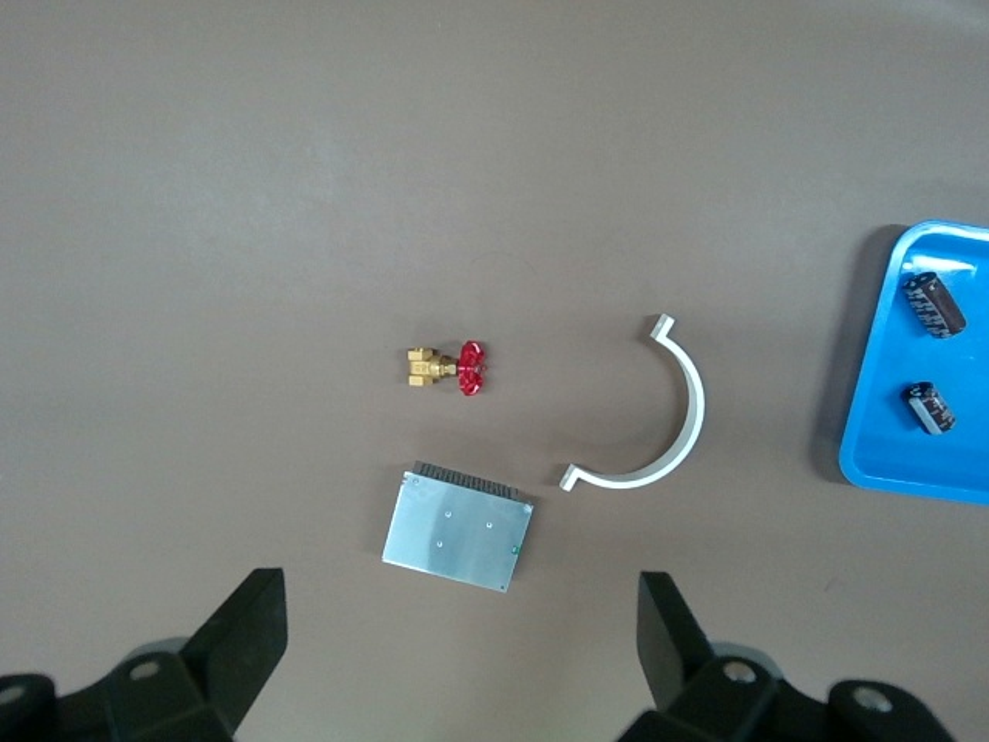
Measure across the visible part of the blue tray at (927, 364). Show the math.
Physical span ~ 26.4 cm
Edge pixels: (911, 226), (911, 495)
Span in pixels = 495 - 226 = 269 px
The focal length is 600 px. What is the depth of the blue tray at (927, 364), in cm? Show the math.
Distance from the camera = focal length * physical span / span in pixels = 600 * 26.4 / 269 = 58.9 cm
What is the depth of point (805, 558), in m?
0.641
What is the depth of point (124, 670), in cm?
10.3
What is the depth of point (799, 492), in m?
0.627
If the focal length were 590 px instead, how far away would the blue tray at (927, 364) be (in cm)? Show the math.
Distance from the camera = focal length * physical span / span in pixels = 590 * 26.4 / 269 = 57.9 cm
